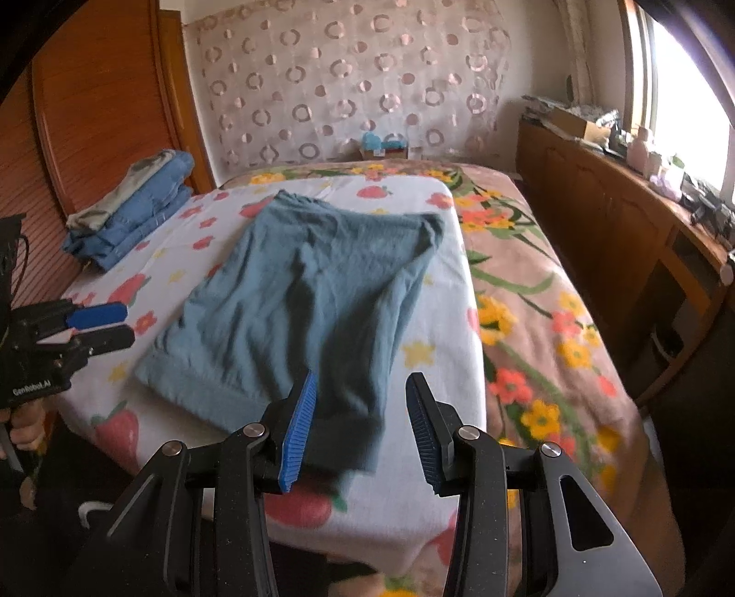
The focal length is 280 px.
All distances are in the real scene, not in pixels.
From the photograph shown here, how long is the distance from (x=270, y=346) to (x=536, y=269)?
70.0 centimetres

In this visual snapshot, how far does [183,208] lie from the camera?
471 mm

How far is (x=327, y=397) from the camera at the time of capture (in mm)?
161

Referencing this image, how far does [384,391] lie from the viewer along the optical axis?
5.96 inches

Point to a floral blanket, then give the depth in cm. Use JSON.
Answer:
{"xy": [551, 322], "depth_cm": 50.7}

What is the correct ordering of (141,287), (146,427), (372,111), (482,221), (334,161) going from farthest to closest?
1. (334,161)
2. (372,111)
3. (482,221)
4. (141,287)
5. (146,427)

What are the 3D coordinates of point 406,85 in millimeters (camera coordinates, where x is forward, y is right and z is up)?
(1494, 321, 1505)

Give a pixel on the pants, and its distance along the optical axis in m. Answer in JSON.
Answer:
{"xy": [313, 285], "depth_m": 0.233}

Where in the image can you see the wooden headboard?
(92, 115)

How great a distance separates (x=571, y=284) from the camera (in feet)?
1.992

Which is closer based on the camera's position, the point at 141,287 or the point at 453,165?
the point at 141,287

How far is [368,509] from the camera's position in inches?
4.74

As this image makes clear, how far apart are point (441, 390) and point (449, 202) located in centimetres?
28.0

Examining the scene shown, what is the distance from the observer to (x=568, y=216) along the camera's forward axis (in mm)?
1168

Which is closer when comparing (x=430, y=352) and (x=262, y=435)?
(x=262, y=435)

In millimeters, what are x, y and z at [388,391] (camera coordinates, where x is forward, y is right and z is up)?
(173, 18, -55)

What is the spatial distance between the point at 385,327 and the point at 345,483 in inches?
3.96

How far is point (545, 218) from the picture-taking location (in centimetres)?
142.0

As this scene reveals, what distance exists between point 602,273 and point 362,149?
1.664m

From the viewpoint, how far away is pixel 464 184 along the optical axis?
109.0 cm
